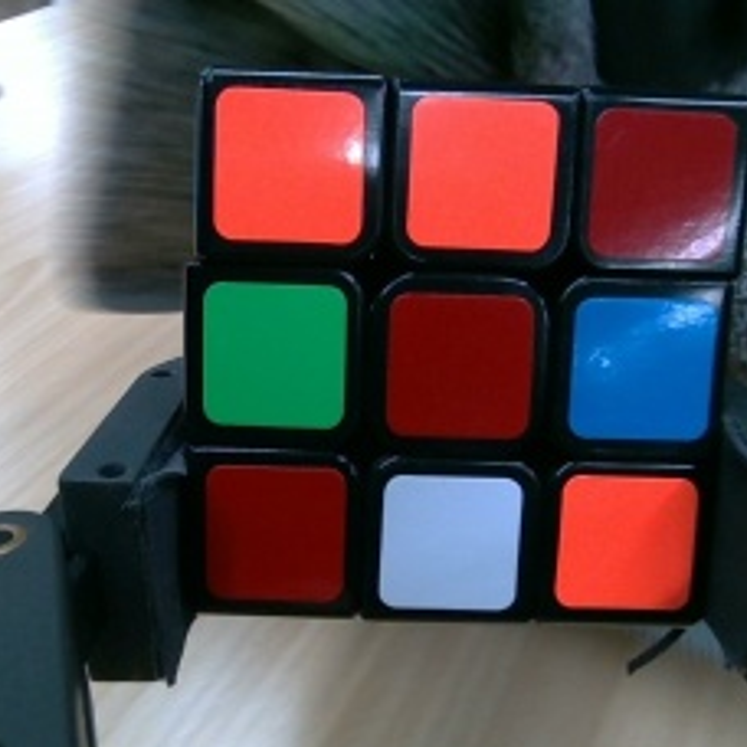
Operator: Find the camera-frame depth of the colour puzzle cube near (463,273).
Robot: 7.9 cm, roughly.
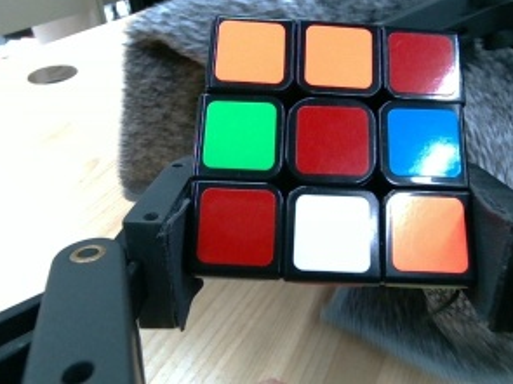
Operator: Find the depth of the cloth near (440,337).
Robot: 17.2 cm, roughly.
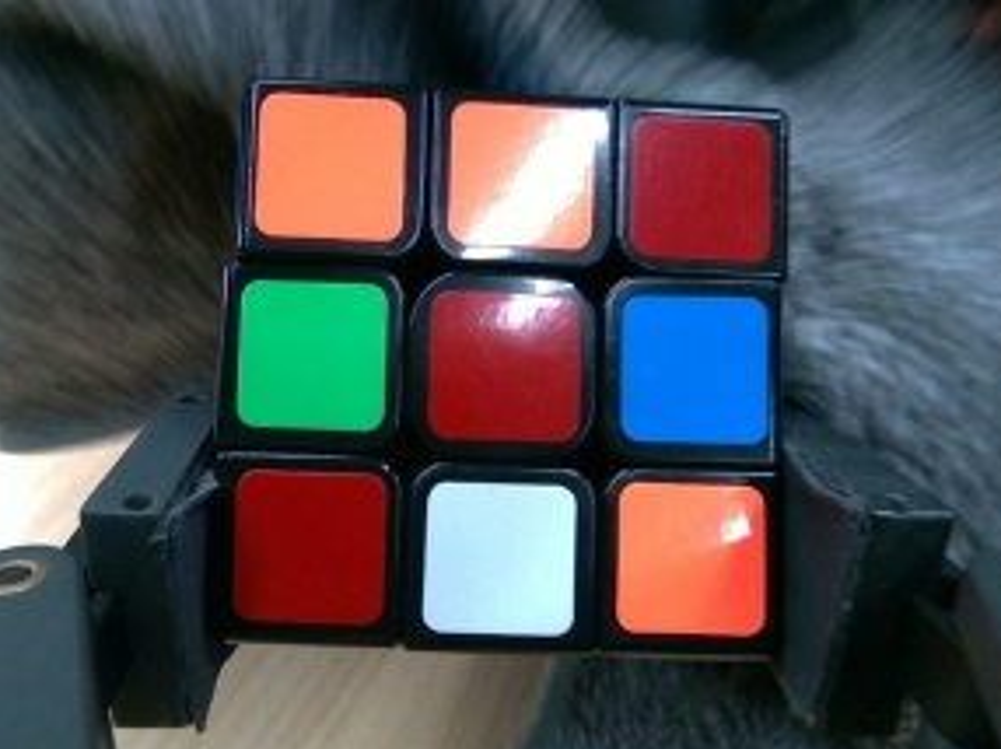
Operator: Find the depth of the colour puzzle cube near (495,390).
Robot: 8.4 cm, roughly.
